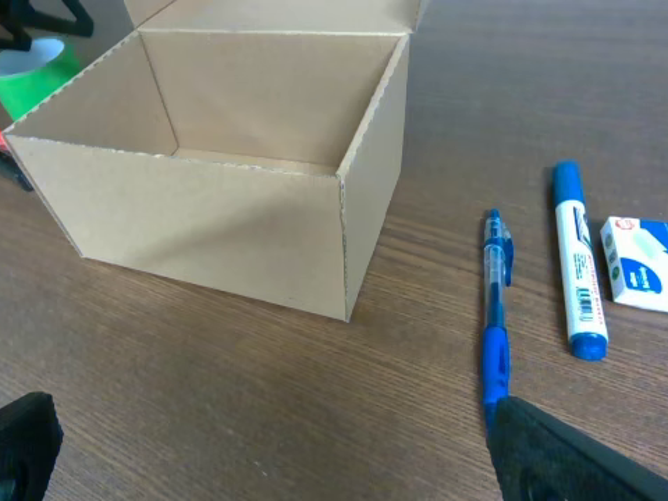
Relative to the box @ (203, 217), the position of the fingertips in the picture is lower.
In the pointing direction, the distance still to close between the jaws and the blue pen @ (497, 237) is 17.2 centimeters.
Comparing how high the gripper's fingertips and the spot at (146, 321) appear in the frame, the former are lower.
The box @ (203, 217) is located 14.8 centimeters from the end effector's fingertips.
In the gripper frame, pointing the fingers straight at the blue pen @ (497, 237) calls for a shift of 12.9 centimeters to the right and 3.2 centimeters down.
